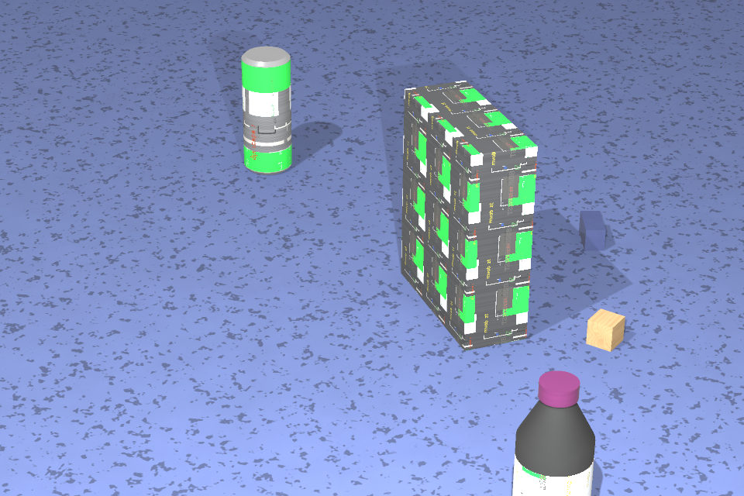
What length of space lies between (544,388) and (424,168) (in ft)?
1.365

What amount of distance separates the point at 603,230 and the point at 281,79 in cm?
38.6

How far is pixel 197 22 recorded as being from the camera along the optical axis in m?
2.379

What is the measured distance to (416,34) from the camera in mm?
2349

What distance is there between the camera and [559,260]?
1804 millimetres

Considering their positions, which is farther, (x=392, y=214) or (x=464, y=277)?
(x=392, y=214)

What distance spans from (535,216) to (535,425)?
603 mm

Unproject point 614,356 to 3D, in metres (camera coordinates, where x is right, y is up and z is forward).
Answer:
(0.223, -0.100, 1.640)

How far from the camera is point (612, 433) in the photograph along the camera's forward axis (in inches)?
60.21

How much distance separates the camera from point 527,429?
131.6cm

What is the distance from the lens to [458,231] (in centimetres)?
161.1

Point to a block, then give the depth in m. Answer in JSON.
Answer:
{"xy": [592, 230], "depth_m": 1.811}

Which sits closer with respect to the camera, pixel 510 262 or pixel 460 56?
pixel 510 262

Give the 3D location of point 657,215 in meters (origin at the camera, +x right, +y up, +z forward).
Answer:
(0.303, 0.035, 1.894)

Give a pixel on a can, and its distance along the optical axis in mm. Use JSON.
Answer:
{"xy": [266, 110], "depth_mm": 1931}

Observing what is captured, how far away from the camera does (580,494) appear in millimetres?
1325

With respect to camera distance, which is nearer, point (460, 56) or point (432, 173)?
point (432, 173)

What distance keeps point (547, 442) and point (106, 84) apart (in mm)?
1054

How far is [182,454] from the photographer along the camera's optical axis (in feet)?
4.908
